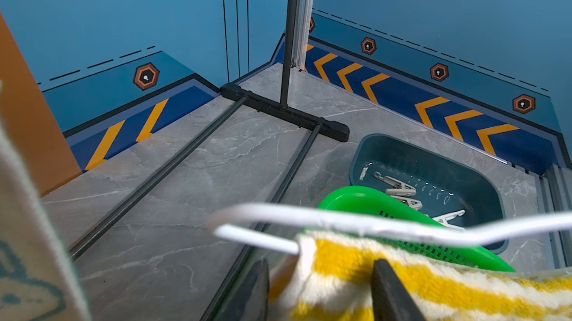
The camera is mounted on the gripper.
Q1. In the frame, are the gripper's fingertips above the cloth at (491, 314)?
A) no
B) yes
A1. B

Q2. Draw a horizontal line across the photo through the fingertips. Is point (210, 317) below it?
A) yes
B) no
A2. A

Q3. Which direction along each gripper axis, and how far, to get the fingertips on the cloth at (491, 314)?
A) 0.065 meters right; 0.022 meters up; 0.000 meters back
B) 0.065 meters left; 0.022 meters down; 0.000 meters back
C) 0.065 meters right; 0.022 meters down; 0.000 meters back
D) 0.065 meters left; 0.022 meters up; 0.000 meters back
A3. C

